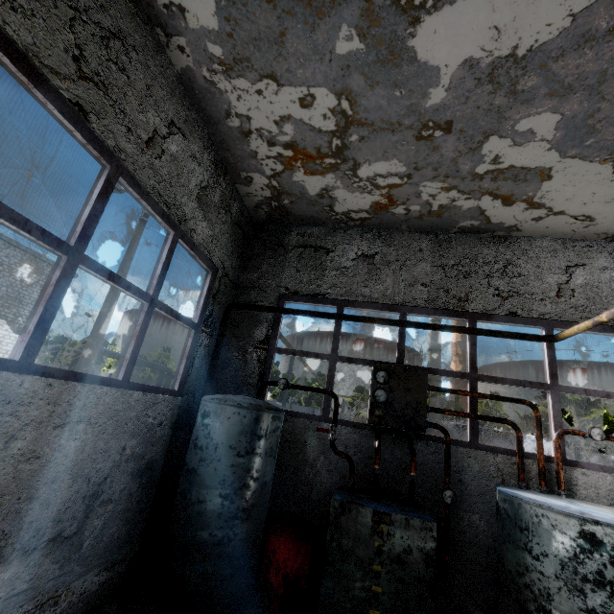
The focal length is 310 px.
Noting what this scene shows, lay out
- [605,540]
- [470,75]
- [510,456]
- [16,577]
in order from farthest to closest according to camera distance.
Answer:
1. [510,456]
2. [470,75]
3. [605,540]
4. [16,577]

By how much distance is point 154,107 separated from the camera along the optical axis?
4016mm

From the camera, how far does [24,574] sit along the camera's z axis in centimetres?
298

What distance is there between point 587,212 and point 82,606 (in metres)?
9.58

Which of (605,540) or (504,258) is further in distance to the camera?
(504,258)

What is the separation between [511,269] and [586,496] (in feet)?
13.1

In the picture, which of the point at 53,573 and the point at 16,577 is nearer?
the point at 16,577

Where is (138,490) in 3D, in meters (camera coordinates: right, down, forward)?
(-2.44, 2.67, 4.46)

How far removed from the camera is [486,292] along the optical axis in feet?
20.1

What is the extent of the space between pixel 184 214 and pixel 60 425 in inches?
127

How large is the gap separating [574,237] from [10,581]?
31.7ft

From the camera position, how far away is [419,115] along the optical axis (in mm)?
4367

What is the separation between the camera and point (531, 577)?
3484 millimetres

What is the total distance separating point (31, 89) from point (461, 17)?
169 inches

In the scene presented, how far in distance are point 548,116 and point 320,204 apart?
3836 millimetres

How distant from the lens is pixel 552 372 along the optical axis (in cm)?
548

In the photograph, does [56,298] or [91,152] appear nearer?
[56,298]

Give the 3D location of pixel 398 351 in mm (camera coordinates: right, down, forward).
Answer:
(1798, 875, 6023)

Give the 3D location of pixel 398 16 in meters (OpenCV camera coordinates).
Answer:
(1.00, -3.18, 3.37)

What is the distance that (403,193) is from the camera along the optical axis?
584 centimetres

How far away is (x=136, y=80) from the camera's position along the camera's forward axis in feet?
12.1

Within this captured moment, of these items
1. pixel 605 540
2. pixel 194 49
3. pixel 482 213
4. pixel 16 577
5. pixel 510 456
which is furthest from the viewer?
pixel 482 213

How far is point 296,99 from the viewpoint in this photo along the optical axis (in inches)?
175
